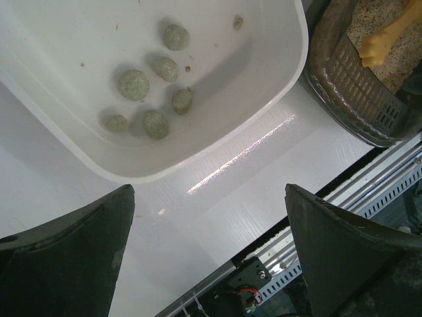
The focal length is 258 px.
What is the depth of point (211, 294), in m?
0.456
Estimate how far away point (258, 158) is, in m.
0.404
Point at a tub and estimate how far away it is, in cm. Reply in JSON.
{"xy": [264, 99], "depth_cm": 29.6}
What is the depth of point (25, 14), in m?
0.257
